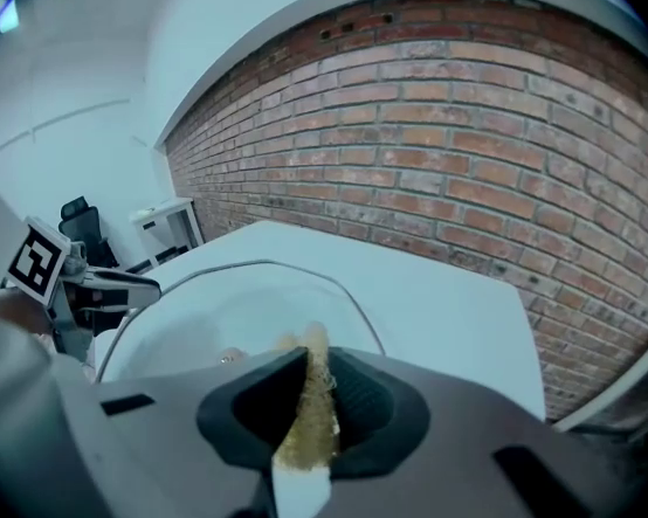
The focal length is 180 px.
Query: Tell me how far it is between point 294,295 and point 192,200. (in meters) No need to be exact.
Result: 1.66 m
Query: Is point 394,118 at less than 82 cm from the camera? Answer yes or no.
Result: yes
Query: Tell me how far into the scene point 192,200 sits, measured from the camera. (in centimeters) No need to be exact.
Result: 134 cm
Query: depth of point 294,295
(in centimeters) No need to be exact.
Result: 29 cm
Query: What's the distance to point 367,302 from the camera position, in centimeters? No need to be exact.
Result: 27 cm
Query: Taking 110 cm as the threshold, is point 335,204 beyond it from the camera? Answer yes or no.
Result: no
